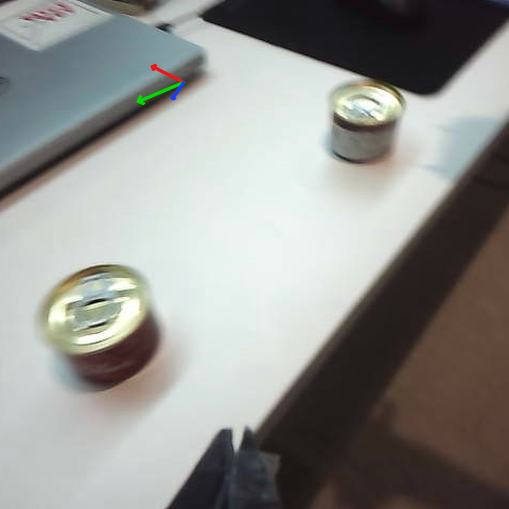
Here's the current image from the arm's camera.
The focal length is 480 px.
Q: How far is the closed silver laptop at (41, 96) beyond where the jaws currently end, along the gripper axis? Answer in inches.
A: ~13.6 inches
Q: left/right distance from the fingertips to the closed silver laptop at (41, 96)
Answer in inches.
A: left by 7.6 inches
